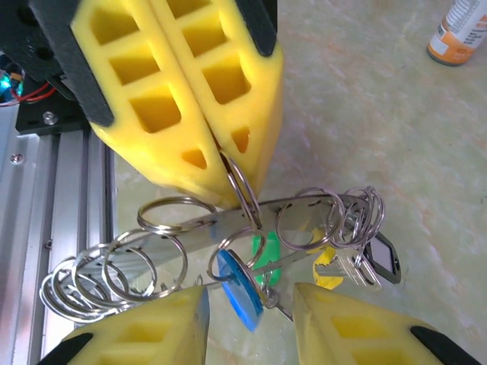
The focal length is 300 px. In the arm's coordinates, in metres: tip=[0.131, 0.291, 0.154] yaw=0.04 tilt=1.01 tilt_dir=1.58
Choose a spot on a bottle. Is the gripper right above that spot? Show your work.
Bottle: pixel (462, 30)
Where the gripper would land: (242, 342)
Error right in the picture ~ 0.257 m
Error up in the picture ~ 0.312 m
Picture right, in the arm's axes = (cos(yaw), sin(yaw)) = (cos(0.04), sin(0.04)) = (0.999, 0.040)
Picture up, in the arm's axes = (-sin(yaw), cos(yaw)) = (-0.040, 0.999)
Move = error right * picture right + error up * picture up = 0.257 * (0.999, 0.040) + 0.312 * (-0.040, 0.999) = (0.244, 0.322) m
Goal = tip + move = (0.131, 0.291) + (0.244, 0.322) = (0.375, 0.613) m
Distance to move = sqrt(0.244**2 + 0.322**2) = 0.404 m
Lined up (within 0.02 m)? 0.404 >= 0.02, so no
